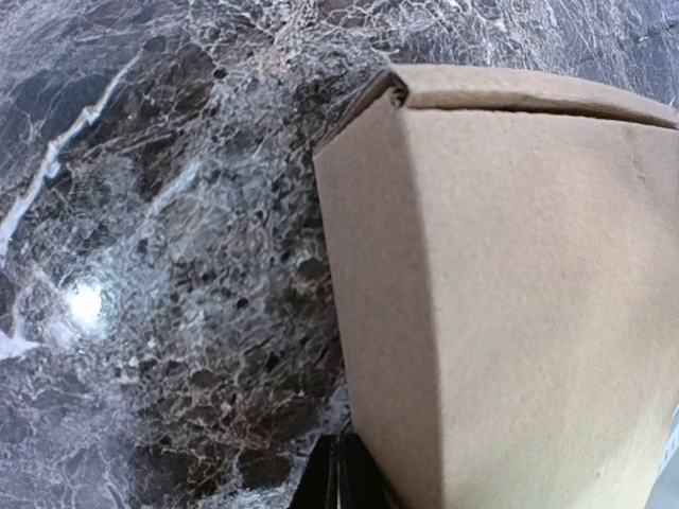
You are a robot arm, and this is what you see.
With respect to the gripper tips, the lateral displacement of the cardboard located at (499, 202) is 2.2 centimetres right.
